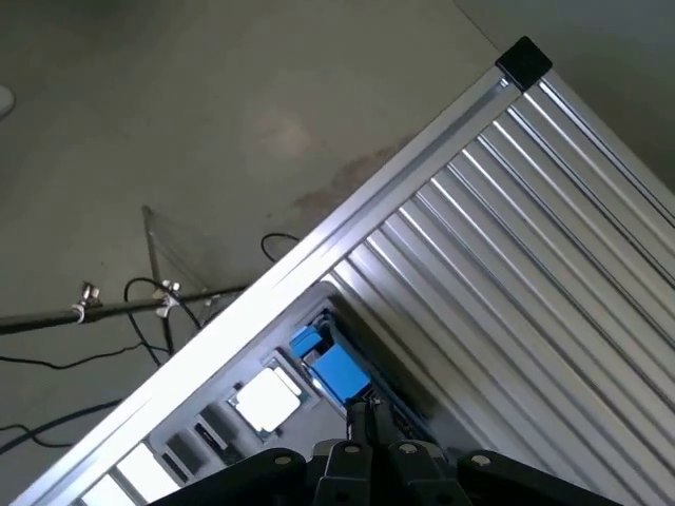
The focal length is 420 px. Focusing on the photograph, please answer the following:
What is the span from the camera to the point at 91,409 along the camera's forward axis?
1.18 metres

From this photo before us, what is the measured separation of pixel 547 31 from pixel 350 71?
53.1cm

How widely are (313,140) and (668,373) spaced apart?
1.04 metres

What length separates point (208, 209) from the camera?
1213 mm

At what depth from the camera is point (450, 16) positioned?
1.25 meters

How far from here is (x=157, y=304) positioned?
80.2cm

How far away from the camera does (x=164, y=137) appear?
1.23 m

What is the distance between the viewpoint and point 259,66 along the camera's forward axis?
49.06 inches

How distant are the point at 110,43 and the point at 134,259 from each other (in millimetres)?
670

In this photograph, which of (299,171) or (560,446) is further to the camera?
(299,171)

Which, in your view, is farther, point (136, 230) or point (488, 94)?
point (136, 230)

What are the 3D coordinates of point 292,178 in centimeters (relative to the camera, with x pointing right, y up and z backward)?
(-12.9, 23.3, -121.9)

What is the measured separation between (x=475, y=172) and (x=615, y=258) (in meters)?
0.15

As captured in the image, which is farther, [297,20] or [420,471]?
[297,20]

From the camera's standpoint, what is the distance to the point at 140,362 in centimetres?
118.8

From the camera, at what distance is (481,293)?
37.2 centimetres

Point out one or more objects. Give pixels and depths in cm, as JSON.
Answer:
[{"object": "chip", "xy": [266, 402], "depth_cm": 34.1}, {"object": "disk", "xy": [334, 368], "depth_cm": 20.8}]

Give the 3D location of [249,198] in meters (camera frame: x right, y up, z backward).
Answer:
(-0.255, 0.173, -1.215)
